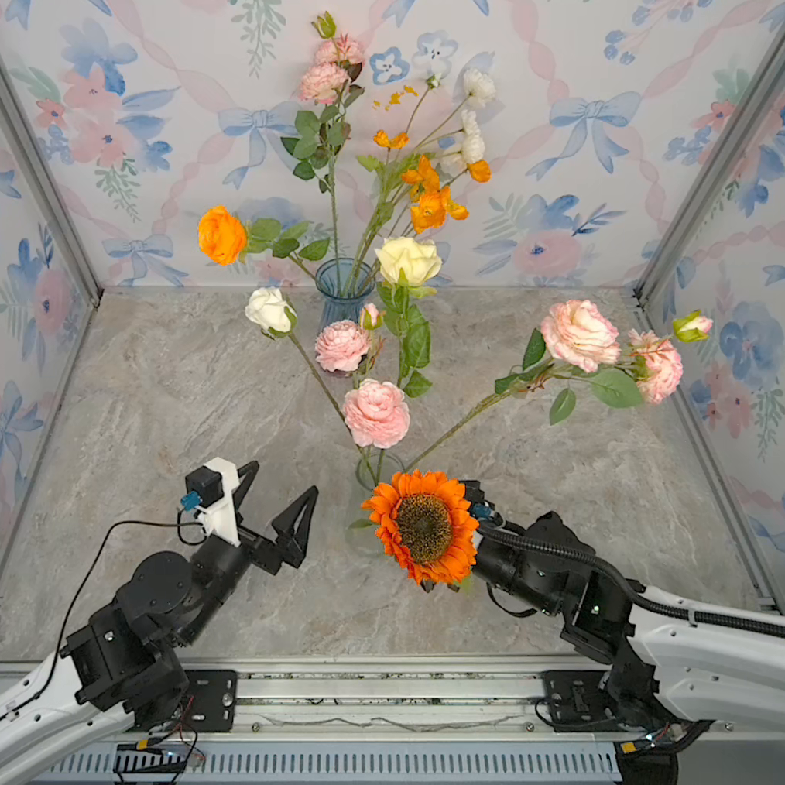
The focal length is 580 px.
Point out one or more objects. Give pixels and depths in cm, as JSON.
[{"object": "pink rose flower stem", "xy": [317, 131], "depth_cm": 88.0}, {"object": "orange poppy flower stem", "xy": [432, 203], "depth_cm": 83.4}, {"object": "large orange ranunculus stem", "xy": [224, 236], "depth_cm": 71.9}, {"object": "white flower stem", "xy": [459, 133], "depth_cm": 88.5}, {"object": "blue purple glass vase", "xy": [343, 283], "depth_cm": 99.2}]
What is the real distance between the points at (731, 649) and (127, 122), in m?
1.06
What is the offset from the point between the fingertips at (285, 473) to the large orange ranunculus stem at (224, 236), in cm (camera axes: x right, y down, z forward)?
-7.8, -29.0, 2.0
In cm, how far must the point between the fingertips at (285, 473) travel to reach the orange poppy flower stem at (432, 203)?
43.5
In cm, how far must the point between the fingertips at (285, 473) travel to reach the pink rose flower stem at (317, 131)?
51.5
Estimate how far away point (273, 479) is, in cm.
96.6
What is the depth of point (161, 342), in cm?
115.0
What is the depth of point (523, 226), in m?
1.15
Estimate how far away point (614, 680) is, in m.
0.67
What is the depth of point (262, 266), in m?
1.22
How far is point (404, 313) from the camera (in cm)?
69.2
